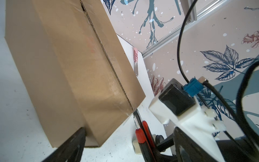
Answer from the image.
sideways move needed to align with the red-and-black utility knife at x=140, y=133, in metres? right 0.019
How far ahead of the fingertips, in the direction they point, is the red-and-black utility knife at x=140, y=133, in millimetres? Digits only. 30
